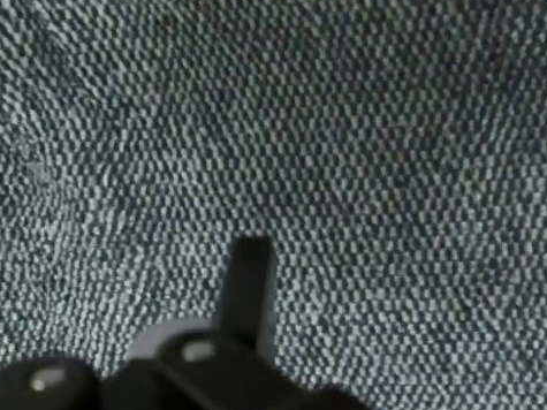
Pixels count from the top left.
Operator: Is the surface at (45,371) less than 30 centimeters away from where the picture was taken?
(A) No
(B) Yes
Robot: B
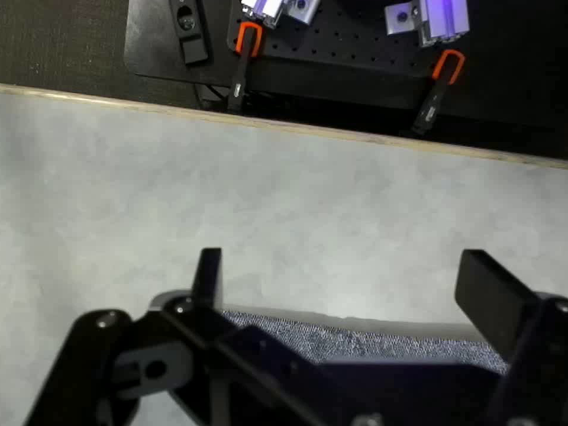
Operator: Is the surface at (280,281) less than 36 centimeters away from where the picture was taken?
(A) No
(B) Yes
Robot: A
